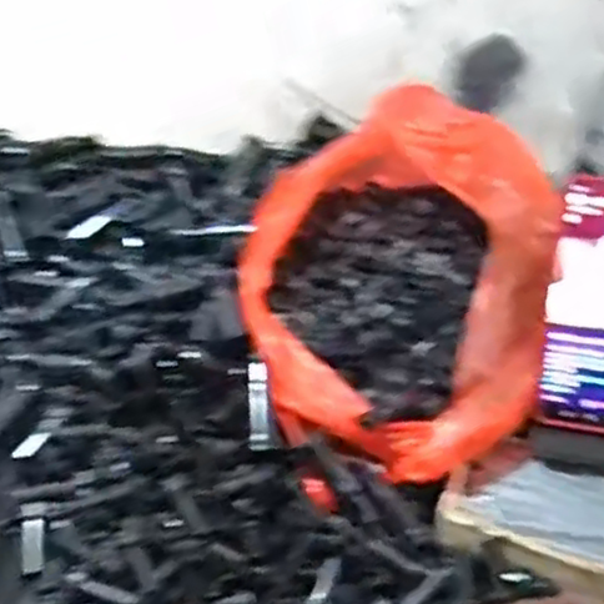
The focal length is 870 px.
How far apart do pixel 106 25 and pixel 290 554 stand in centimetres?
52.7

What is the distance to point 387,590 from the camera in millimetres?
520

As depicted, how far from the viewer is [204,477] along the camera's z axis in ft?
1.81

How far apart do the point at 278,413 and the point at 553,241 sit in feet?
0.70

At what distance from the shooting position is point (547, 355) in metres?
0.57

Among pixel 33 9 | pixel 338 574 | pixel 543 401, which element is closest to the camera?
pixel 338 574

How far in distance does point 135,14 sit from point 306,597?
0.55 meters

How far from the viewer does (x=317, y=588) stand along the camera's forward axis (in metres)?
0.51

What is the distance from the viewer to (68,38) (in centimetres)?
81.6

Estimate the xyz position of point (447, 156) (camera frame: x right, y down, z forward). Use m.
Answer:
(0.103, -0.102, 0.605)

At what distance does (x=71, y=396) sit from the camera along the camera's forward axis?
0.58 m

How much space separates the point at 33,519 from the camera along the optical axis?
521mm

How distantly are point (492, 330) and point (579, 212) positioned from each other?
0.321ft

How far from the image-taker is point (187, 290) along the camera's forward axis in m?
0.62

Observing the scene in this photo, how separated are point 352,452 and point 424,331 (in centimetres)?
10.2

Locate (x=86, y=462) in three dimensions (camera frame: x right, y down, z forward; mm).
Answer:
(-127, 96, 544)

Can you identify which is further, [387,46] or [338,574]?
[387,46]

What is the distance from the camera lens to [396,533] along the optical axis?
54.4cm

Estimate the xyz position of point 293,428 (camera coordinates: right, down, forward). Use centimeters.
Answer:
(-0.4, 8.2, 57.5)

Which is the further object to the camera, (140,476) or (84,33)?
(84,33)

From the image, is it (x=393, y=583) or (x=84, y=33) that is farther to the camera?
(x=84, y=33)

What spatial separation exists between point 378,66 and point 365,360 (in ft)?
1.22

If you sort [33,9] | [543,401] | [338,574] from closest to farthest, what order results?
[338,574] → [543,401] → [33,9]
